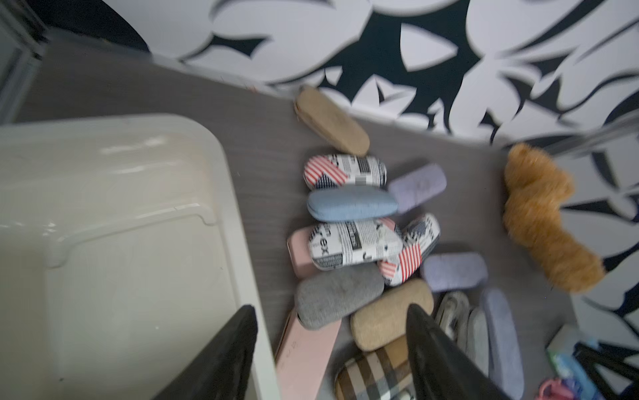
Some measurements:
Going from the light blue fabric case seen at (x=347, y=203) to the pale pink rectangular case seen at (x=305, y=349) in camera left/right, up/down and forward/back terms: 6.0 centimetres to the left, 17.9 centimetres down and 3.7 centimetres back.
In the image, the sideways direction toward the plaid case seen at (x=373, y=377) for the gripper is right.
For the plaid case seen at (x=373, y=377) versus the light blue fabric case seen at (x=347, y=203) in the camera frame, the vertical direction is down.
